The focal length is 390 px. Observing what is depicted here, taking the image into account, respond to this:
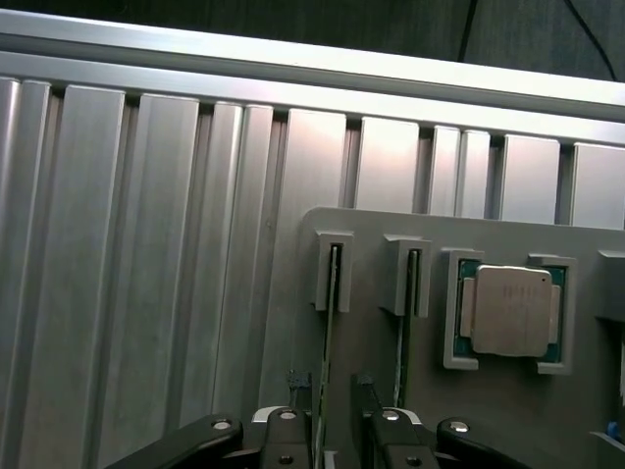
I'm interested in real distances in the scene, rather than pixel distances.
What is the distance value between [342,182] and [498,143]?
9.2cm

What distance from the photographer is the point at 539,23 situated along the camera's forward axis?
111.8 cm

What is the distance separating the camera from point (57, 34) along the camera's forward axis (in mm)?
203

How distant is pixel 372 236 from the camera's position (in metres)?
0.200

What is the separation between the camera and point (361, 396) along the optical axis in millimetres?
127

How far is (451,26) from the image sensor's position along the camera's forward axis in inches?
43.21

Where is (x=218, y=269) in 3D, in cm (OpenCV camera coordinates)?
(-4.9, 1.8, 20.1)

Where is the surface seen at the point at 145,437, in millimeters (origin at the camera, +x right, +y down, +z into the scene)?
(-86, 105, 196)

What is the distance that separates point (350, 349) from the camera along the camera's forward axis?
19.6 centimetres

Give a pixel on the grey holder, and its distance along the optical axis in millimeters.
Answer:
(372,228), 201 millimeters

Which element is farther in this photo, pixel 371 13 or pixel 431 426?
pixel 371 13

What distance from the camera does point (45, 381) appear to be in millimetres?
196

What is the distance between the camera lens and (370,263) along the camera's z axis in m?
0.199

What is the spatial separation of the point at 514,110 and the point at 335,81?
102 mm

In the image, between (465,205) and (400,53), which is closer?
(465,205)

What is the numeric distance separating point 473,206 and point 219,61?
6.22 inches

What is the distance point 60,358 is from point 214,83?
0.165 meters

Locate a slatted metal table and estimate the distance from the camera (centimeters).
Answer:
(147, 245), 20.1 centimeters

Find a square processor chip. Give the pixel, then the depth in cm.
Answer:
(509, 311), 18.5 cm

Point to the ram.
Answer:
(332, 313)

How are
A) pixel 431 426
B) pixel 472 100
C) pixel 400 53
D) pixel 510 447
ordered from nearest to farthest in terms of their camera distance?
1. pixel 510 447
2. pixel 431 426
3. pixel 472 100
4. pixel 400 53
